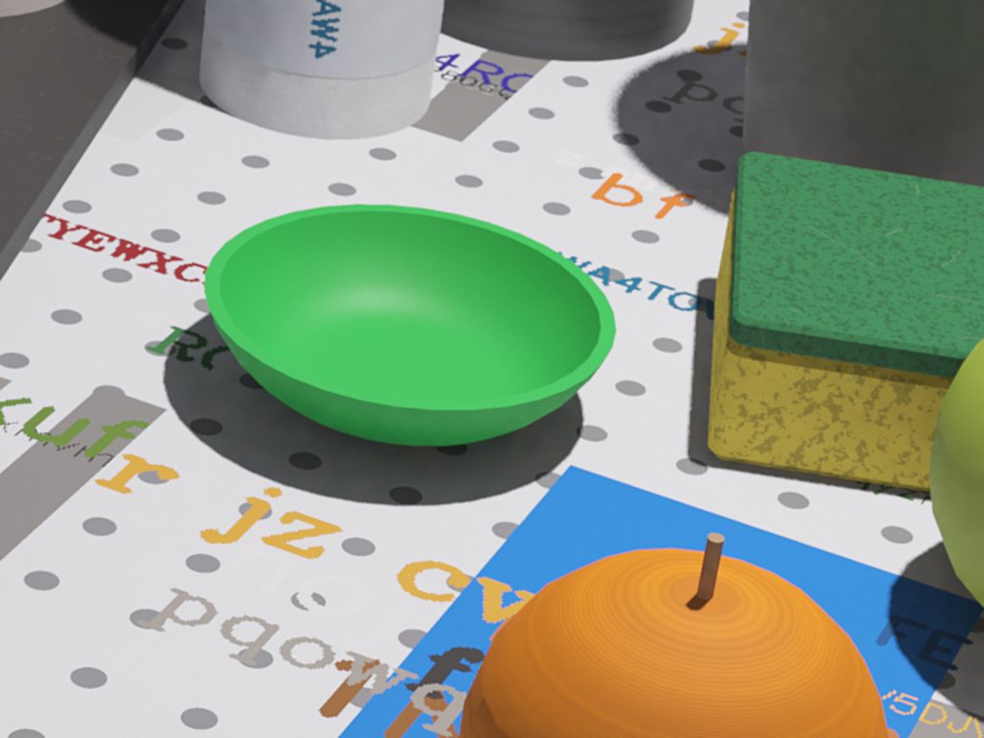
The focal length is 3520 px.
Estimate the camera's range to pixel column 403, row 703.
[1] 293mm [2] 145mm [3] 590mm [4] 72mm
[3]
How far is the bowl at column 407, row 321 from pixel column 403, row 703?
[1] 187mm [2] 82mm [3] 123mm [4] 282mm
[3]
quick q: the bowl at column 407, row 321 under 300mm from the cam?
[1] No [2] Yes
[1]
